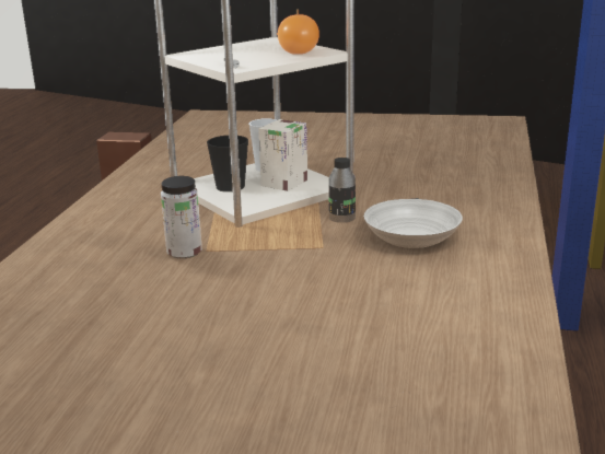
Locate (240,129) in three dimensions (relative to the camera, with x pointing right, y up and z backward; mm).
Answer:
(-168, 262, -2152)

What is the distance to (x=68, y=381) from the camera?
1.054 meters

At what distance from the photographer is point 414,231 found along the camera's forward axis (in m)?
1.483

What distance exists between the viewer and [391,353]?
3.630ft

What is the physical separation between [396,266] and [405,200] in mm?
199

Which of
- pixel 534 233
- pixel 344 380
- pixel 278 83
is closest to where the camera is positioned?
pixel 344 380

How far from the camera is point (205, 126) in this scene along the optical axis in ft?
7.196

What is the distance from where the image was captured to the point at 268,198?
1621 millimetres

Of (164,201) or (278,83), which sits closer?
(164,201)

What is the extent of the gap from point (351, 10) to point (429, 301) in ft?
1.987

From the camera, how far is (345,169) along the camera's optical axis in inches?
59.42

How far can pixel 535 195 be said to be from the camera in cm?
164.6

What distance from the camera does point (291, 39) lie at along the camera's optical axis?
1.528m

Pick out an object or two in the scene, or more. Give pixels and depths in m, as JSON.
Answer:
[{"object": "jar", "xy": [181, 217], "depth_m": 1.367}, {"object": "cup", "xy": [223, 161], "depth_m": 1.626}, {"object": "bottle", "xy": [341, 191], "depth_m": 1.514}, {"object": "box", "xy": [283, 154], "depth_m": 1.628}]

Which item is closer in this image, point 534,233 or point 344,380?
point 344,380

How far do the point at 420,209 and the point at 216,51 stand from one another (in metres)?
0.522

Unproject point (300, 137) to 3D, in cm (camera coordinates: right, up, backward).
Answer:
(-0.5, 18.4, -165.6)

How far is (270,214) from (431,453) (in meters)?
0.747
